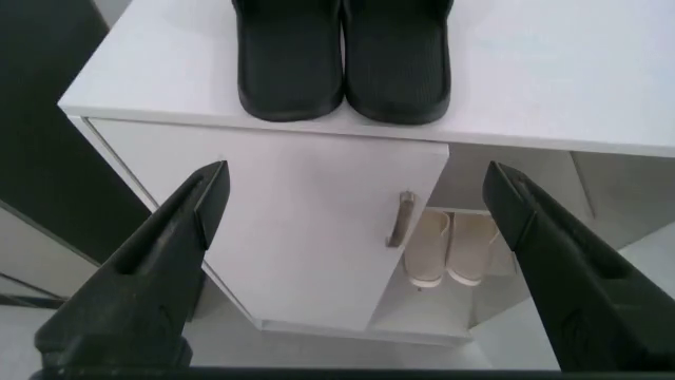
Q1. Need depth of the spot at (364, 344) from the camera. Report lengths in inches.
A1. The depth at the spot at (364, 344) is 35.3 inches.

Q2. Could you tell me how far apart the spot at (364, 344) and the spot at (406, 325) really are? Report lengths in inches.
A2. As the crow flies, the spot at (364, 344) to the spot at (406, 325) is 5.9 inches.

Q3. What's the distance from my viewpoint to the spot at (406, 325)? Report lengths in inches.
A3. Relative to the camera, the spot at (406, 325) sits at a depth of 31.9 inches.

